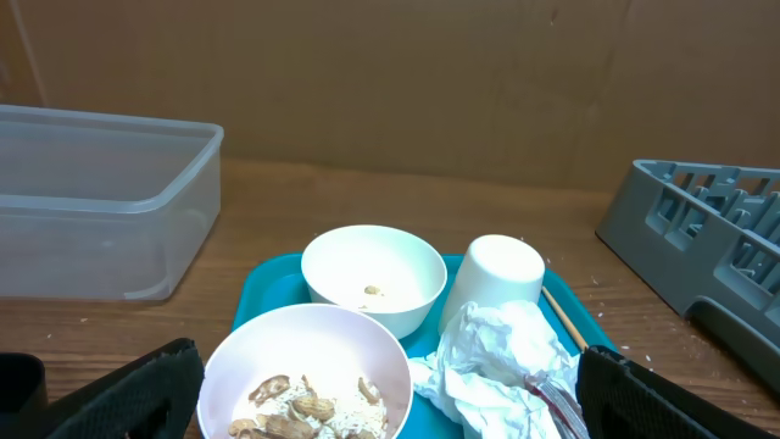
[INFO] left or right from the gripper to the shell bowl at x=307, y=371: Left.
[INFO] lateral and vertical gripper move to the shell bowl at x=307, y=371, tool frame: 2.2 in to the left / 5.5 in down.
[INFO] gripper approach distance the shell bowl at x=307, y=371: 5.0 in.
